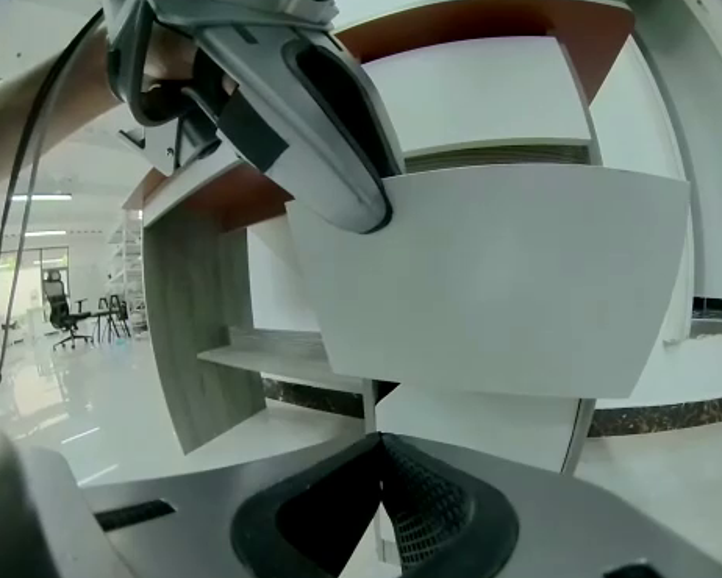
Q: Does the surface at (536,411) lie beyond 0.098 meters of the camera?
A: Yes
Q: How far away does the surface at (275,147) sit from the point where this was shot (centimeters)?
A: 9.9 centimeters
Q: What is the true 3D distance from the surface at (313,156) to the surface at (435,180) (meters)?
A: 0.056 meters
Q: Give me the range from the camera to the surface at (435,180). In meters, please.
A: 0.106 meters
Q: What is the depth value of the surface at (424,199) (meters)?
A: 0.109 meters
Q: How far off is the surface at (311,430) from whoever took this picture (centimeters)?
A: 63.7 centimeters
